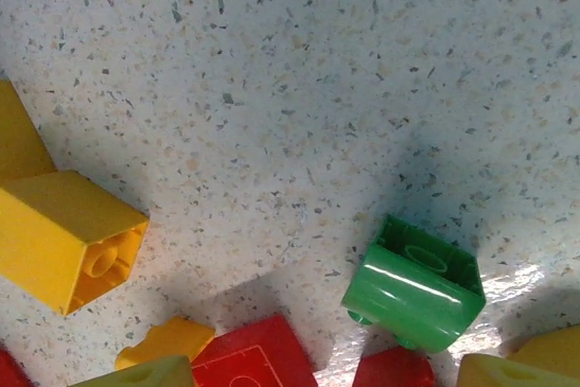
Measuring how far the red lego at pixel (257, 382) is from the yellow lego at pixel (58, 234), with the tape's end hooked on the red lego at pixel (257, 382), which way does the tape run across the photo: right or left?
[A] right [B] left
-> [B]
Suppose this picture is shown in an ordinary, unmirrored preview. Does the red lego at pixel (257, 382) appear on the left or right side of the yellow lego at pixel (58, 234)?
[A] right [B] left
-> [A]
